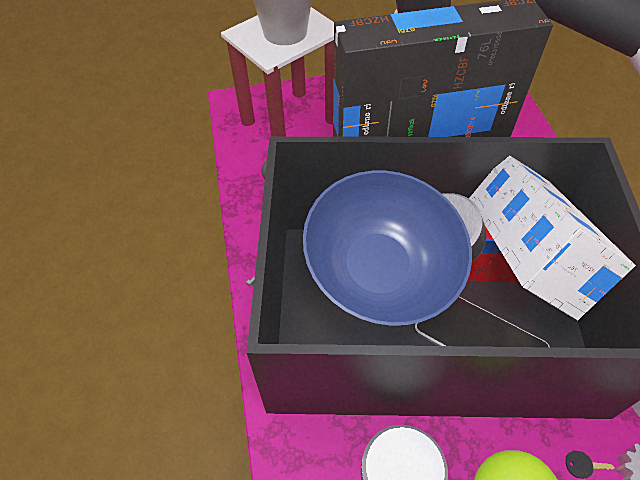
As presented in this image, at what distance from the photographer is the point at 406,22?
53.4 centimetres

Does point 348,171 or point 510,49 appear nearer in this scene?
point 510,49

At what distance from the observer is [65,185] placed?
1988mm

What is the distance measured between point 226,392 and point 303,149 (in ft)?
3.61

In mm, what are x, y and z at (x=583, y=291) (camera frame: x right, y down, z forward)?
(231, 45, 464)

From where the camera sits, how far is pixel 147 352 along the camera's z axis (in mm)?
1601

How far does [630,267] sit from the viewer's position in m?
0.45

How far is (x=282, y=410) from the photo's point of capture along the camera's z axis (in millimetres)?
580

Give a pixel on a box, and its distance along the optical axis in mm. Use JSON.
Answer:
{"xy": [437, 70], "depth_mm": 547}

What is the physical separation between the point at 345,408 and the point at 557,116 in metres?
1.97

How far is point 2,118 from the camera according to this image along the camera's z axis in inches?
86.78

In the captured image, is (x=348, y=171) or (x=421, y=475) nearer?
(x=421, y=475)

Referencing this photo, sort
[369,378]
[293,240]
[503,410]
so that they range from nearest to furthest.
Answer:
[369,378]
[503,410]
[293,240]

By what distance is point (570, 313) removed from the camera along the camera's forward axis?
1.557ft

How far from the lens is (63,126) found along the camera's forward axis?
2.17 metres

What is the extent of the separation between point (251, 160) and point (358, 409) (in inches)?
16.28

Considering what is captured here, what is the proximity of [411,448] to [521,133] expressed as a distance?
0.53m

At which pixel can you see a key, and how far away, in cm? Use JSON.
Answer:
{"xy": [583, 465], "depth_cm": 55.1}

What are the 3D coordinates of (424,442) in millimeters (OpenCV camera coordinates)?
(106, 205, 536)
